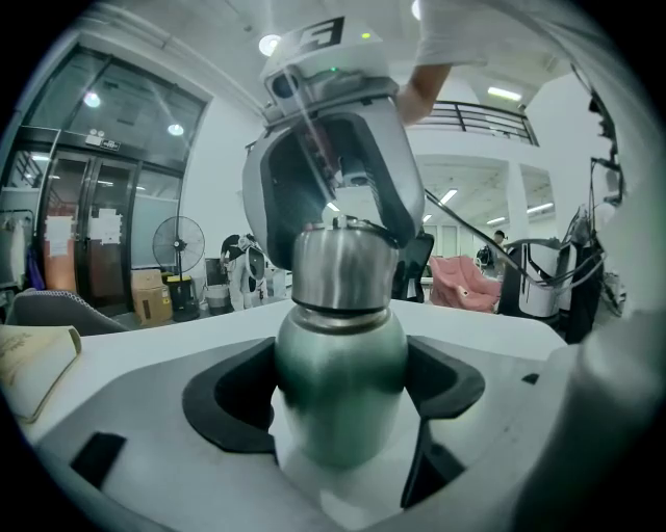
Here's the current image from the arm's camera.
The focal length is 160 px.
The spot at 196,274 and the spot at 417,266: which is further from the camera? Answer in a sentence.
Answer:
Of the spot at 196,274 and the spot at 417,266, the more distant from the viewpoint is the spot at 196,274.
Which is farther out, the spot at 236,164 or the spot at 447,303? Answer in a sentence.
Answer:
Looking at the spot at 236,164 and the spot at 447,303, the one further back is the spot at 236,164.
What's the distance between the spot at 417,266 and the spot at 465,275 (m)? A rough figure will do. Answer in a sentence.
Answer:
The real-world distance between the spot at 417,266 and the spot at 465,275 is approximately 1.0 m.
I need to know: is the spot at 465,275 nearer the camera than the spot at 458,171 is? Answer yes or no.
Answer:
Yes
